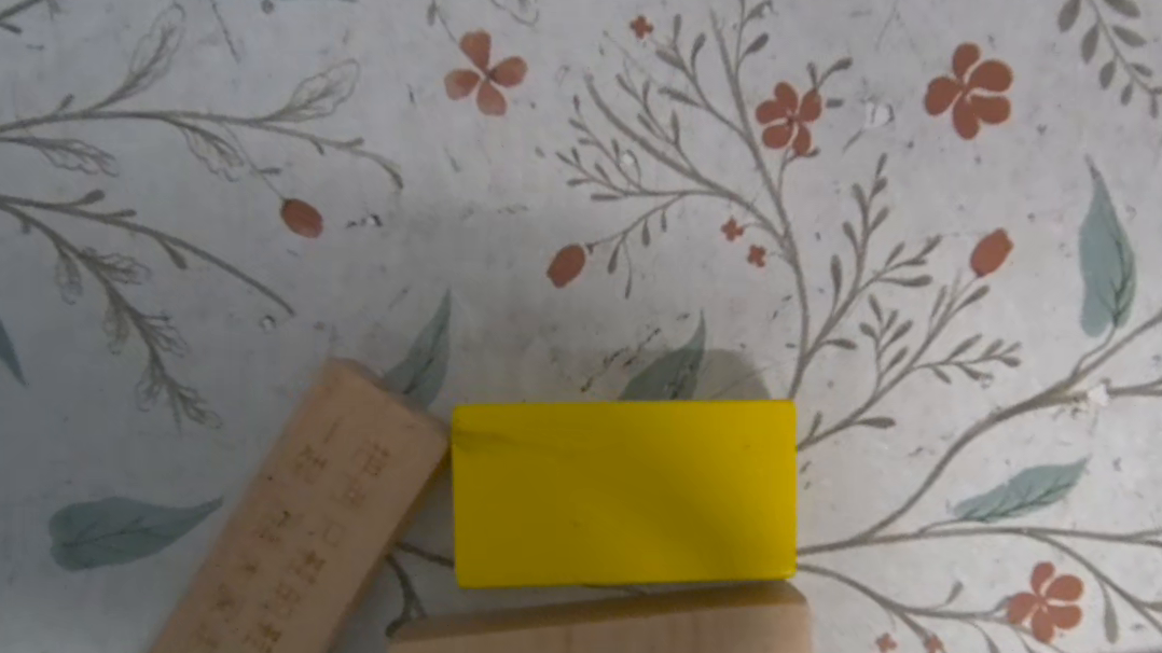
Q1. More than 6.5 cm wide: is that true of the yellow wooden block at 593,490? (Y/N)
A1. N.

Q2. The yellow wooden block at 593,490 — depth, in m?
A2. 0.124

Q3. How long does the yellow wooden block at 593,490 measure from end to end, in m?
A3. 0.059

